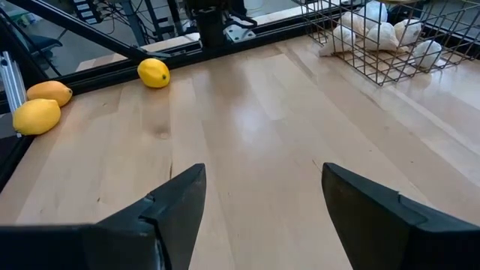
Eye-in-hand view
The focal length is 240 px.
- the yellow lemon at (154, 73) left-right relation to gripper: Left
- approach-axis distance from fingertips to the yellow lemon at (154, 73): 35.8 centimeters
